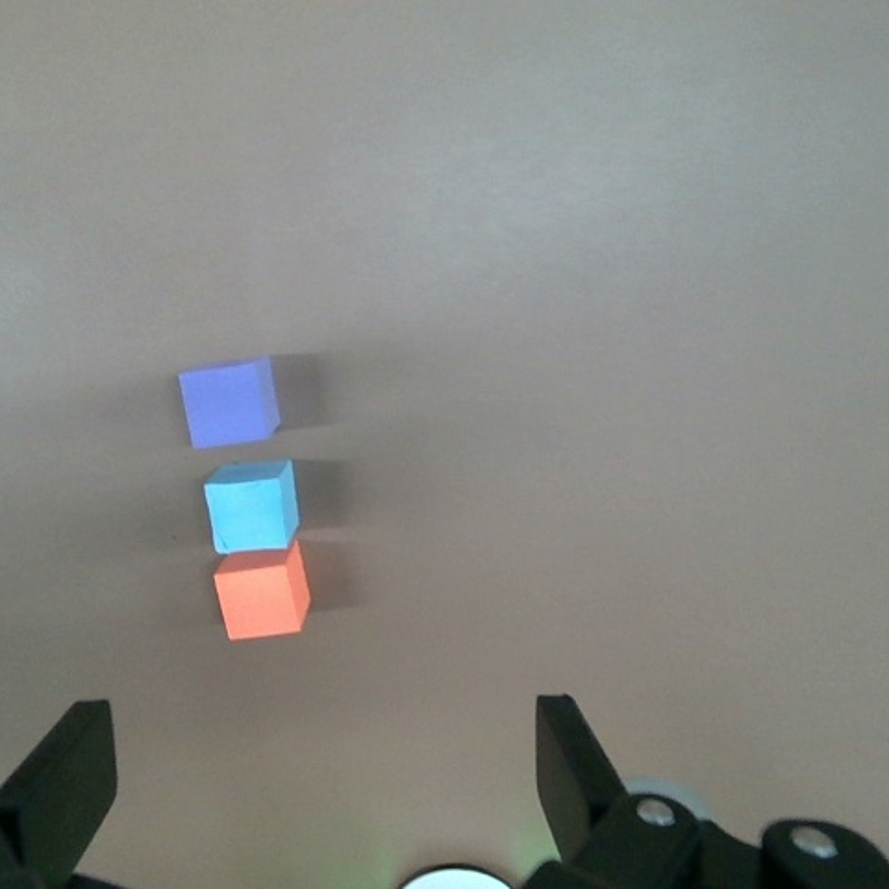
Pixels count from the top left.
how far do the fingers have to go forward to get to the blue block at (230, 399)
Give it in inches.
15.7
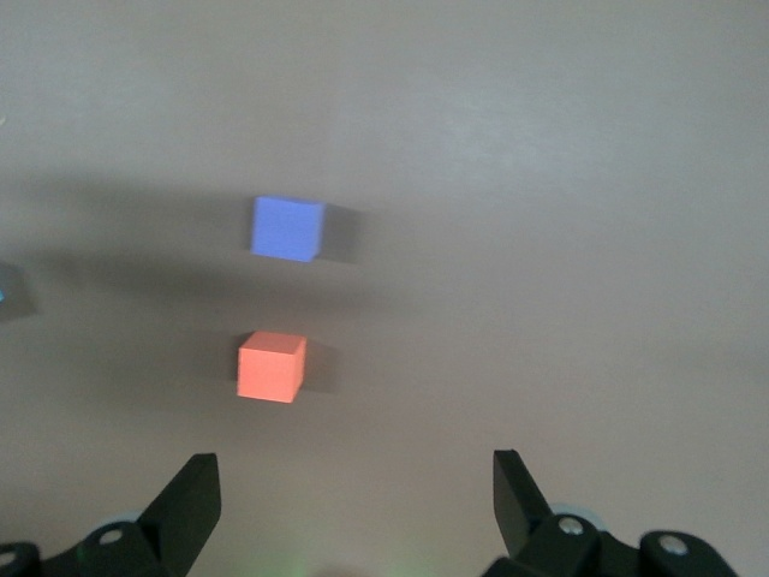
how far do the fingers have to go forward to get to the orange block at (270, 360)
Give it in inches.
14.0
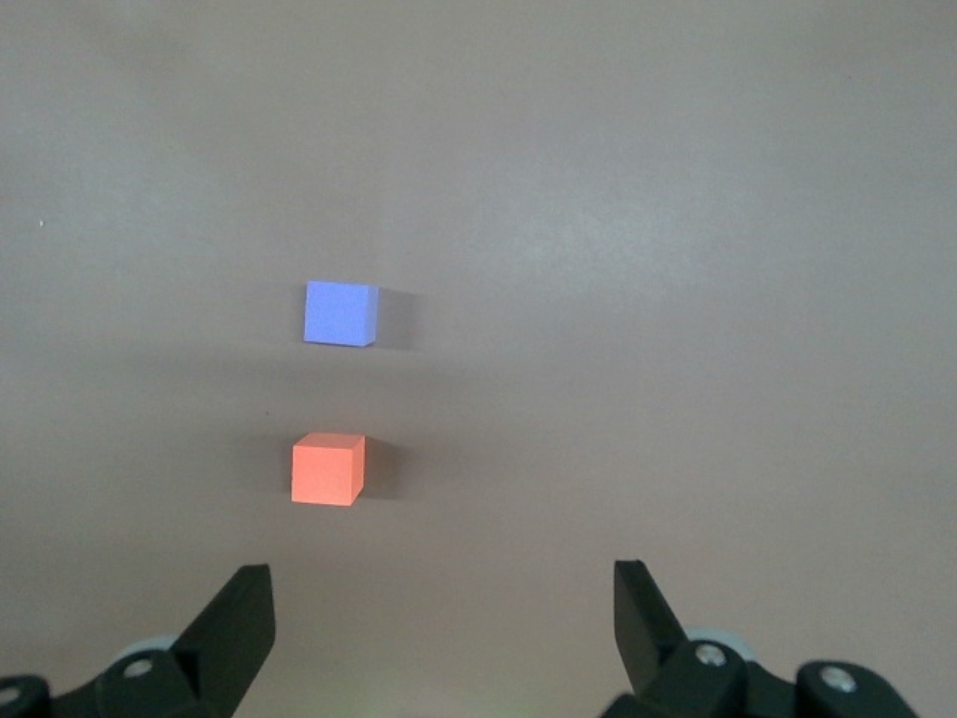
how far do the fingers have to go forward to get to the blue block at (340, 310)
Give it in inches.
16.4
